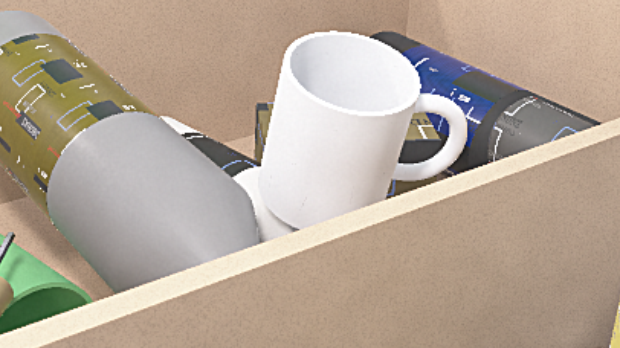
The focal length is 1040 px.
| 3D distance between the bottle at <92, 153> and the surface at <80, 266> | 16.7 cm |
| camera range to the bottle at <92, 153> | 56.7 cm |
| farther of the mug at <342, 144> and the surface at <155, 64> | The surface at <155, 64> |
